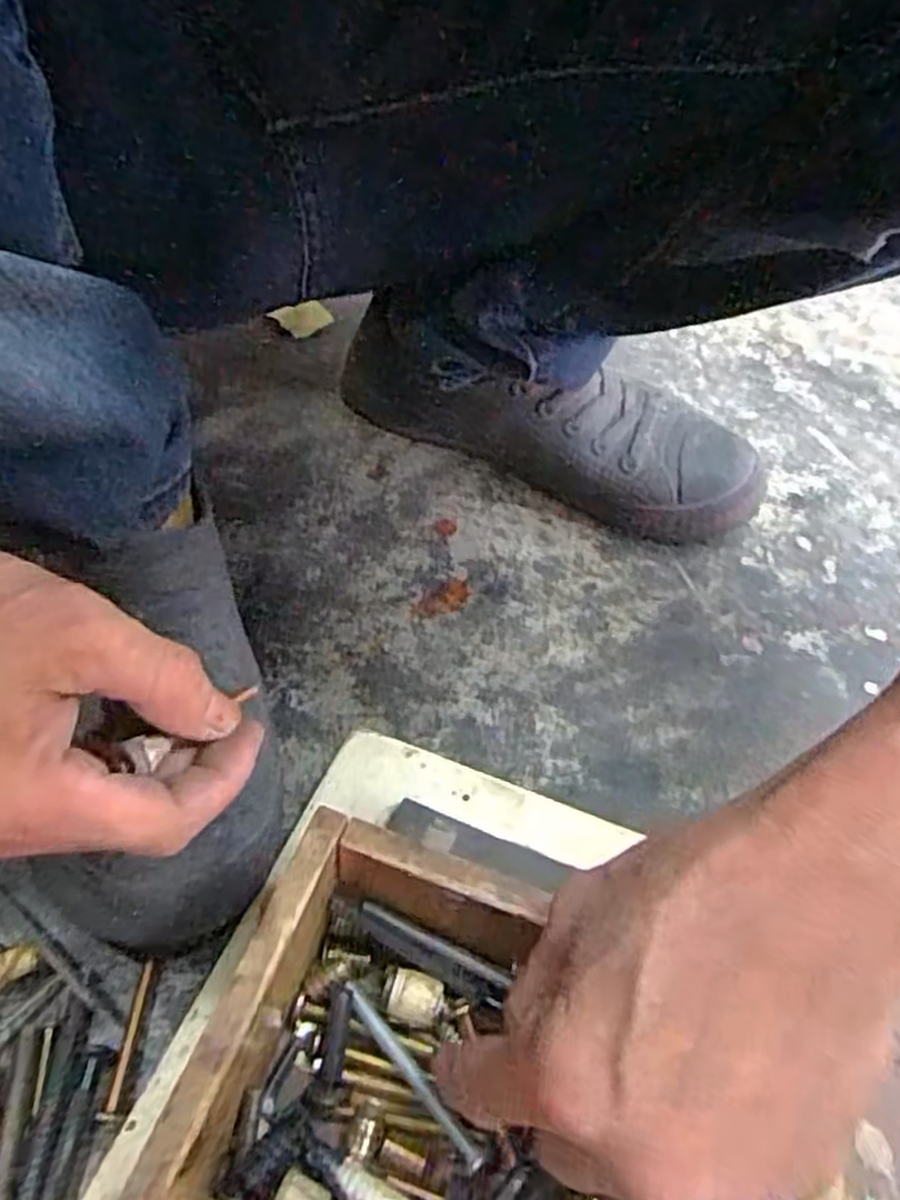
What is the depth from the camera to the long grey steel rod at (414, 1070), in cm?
25.8
